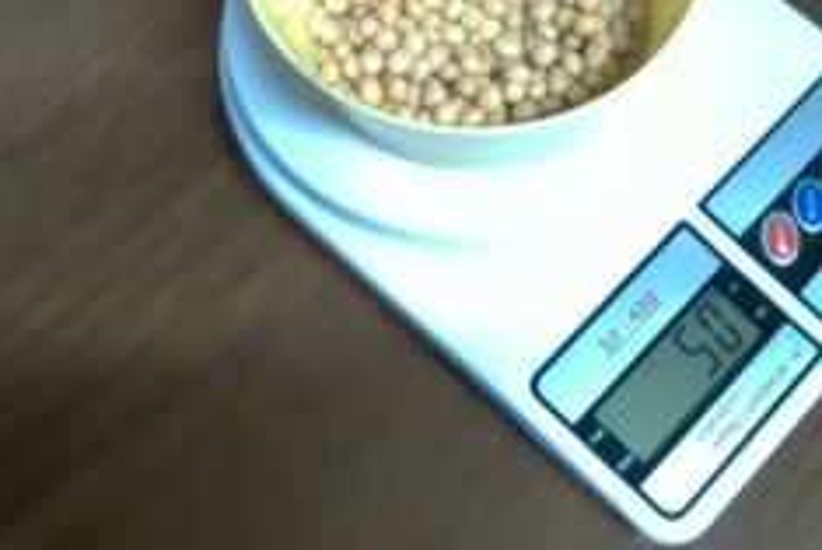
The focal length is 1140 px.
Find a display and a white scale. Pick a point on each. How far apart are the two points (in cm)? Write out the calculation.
Display: pixel (704, 345), depth ≈ 31.7 cm
White scale: pixel (659, 275), depth ≈ 32.0 cm
Gap across the image ≈ 2.3 cm
Depth gap = 32.0 − 31.7 = 0.3 cm
Total distance = √(gap across the image² + depth gap²) = √(2.3² + 0.3²) = 2.3 cm
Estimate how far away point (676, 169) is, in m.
0.329
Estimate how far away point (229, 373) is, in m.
0.327
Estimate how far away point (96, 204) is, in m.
0.343
